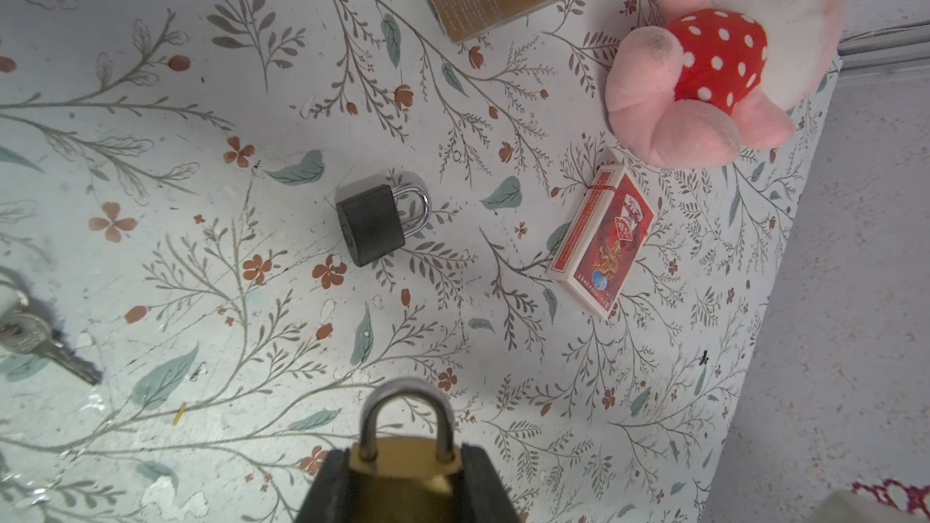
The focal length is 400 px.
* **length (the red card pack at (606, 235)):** 91 mm
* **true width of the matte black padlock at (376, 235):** 31 mm
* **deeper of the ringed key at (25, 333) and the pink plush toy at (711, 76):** the pink plush toy
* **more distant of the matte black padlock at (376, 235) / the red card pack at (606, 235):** the red card pack
